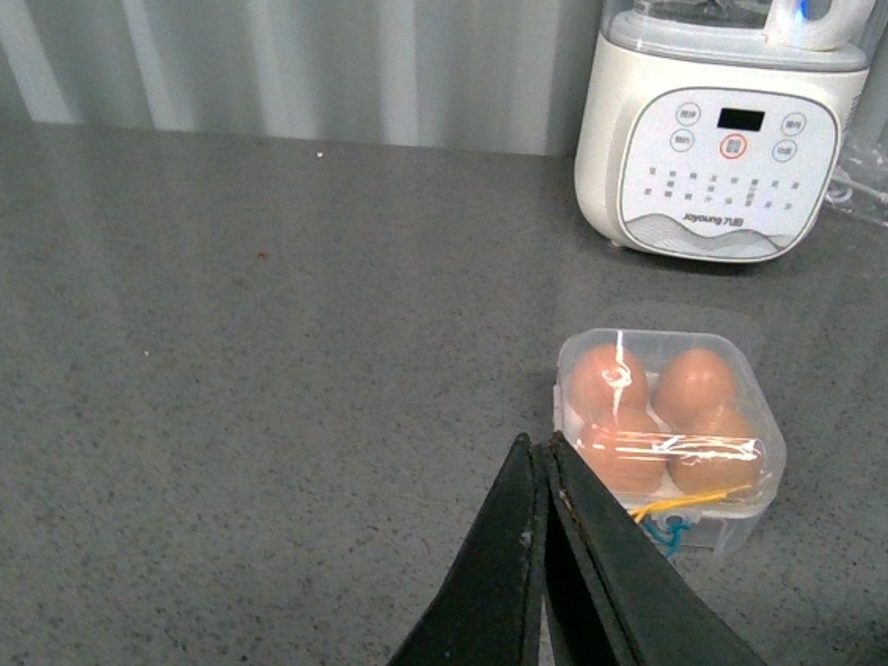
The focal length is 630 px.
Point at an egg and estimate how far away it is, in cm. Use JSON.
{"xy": [697, 382], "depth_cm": 31.7}
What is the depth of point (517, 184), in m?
0.676
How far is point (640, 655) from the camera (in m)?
0.059
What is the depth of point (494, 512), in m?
0.078
